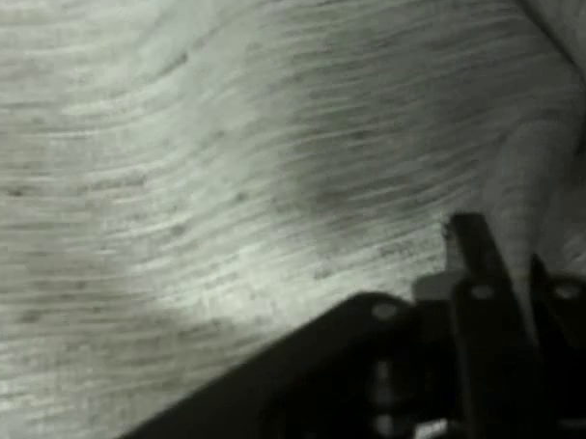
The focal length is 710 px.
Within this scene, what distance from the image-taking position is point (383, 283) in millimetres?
177

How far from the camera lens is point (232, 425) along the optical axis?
3.80 inches

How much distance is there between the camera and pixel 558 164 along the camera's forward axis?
0.537ft

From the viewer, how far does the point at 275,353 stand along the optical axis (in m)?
0.111

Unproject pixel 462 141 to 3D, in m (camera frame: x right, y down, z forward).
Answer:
(0.043, -0.020, 0.174)

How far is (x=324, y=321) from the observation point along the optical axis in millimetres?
118

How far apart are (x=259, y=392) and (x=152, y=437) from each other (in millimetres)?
15

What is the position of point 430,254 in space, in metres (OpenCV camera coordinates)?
(0.034, 0.009, 0.174)

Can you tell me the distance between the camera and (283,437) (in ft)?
0.325

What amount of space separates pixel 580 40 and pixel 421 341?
8.9 cm

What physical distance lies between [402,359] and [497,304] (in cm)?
1.9

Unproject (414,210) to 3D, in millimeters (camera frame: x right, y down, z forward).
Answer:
(31, -2, 176)

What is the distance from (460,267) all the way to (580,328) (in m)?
0.033

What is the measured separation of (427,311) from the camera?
12.9 centimetres

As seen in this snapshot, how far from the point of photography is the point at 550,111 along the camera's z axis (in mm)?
168

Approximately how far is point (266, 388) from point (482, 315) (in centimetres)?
3.8

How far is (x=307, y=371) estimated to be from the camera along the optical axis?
4.15 inches

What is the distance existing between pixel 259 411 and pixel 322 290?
84mm
